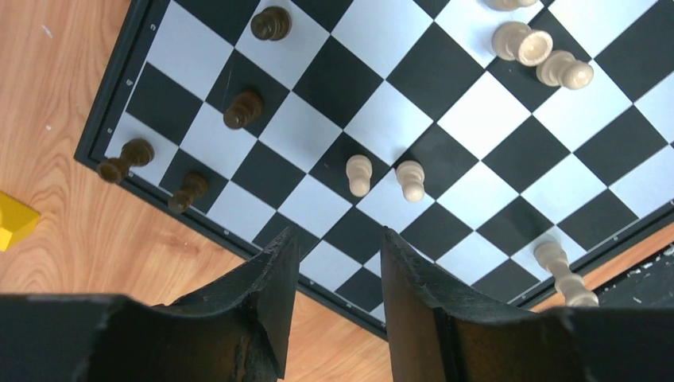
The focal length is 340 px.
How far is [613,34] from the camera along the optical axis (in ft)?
0.529

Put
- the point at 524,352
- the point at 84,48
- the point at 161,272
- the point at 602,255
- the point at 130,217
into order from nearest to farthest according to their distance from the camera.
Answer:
the point at 524,352 → the point at 84,48 → the point at 602,255 → the point at 130,217 → the point at 161,272

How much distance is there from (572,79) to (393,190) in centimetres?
10.5

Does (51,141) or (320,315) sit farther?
(320,315)

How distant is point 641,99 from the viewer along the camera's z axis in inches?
6.90

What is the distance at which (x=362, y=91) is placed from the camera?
183 millimetres

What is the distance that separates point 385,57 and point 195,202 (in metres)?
0.150

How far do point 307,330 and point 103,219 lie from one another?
0.195 m

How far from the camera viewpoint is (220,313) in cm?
5.0

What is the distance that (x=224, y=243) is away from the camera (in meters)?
0.241

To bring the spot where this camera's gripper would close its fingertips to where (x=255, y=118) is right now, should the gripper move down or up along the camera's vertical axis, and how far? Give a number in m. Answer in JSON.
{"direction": "up", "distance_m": 0.060}

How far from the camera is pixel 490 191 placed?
0.208 metres

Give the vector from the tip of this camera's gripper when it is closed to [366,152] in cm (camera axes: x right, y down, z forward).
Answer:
(1.5, -4.2, 5.1)

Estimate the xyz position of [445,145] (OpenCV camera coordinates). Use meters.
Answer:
(0.058, -0.028, 0.195)

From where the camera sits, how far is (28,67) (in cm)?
20.9

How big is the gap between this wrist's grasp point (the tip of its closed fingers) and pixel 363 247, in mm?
91

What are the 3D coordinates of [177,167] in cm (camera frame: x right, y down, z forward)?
(-10.4, -1.7, 21.4)

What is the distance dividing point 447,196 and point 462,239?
0.120 feet

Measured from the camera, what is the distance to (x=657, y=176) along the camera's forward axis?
0.196 meters

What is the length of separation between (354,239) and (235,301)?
163mm

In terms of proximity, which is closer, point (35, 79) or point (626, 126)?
point (626, 126)

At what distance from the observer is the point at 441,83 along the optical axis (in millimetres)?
178

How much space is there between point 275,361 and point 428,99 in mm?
147

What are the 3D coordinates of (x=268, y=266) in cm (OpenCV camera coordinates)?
(-2.1, 2.0, 9.8)

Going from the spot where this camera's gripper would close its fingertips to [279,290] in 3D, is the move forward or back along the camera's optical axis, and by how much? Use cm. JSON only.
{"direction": "back", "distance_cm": 5.8}

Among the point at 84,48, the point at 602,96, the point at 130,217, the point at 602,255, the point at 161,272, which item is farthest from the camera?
the point at 161,272

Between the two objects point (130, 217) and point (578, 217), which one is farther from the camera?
point (130, 217)
